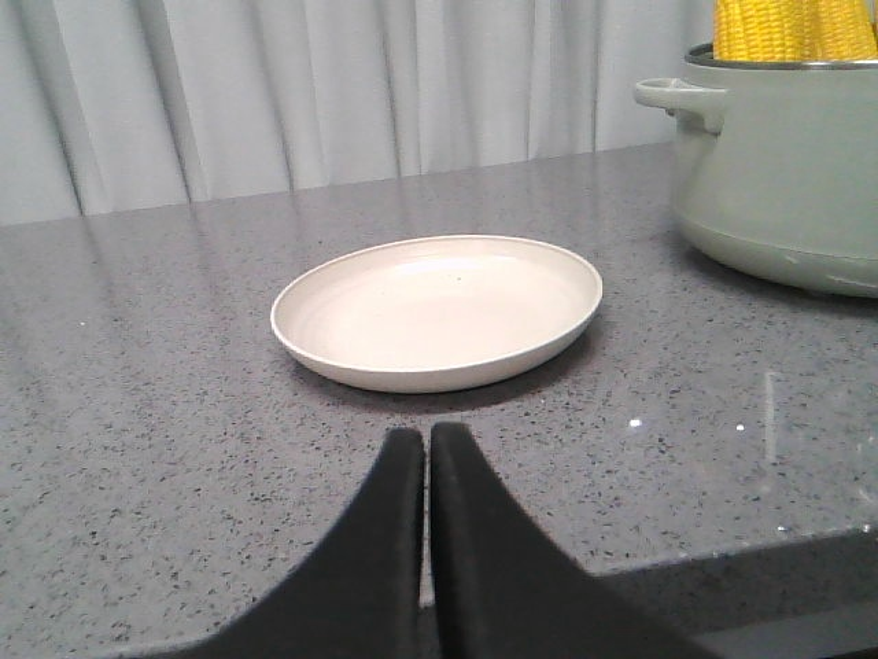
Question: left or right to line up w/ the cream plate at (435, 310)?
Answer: right

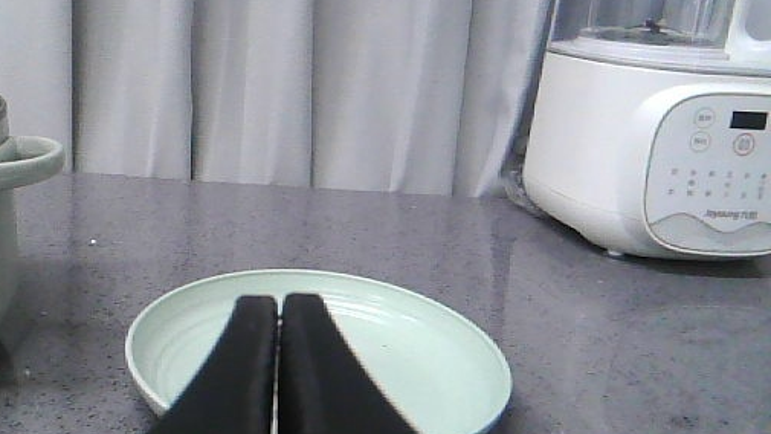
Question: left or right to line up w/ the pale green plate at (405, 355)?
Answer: right

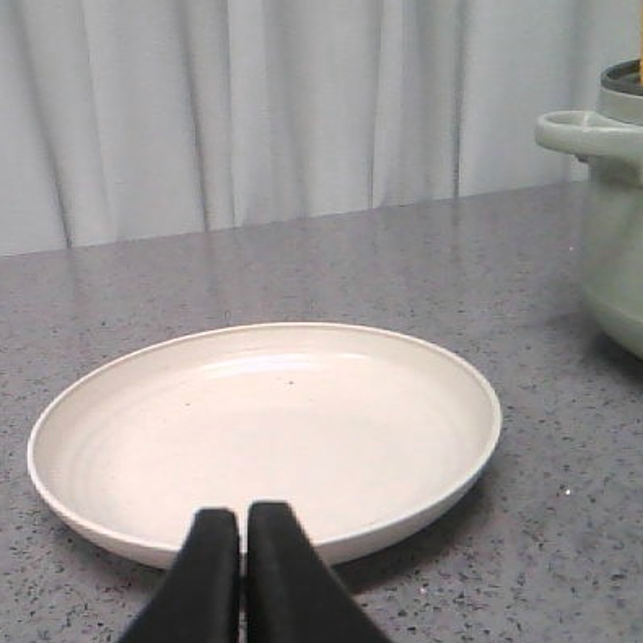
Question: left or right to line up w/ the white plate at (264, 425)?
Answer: right

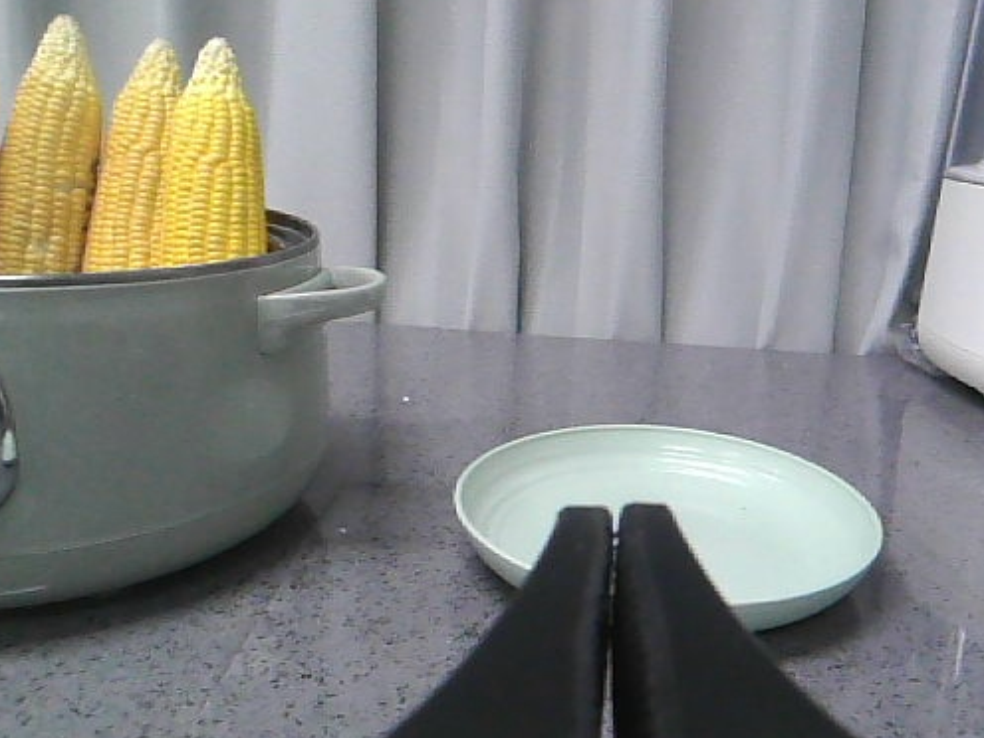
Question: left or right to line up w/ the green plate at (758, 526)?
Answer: right

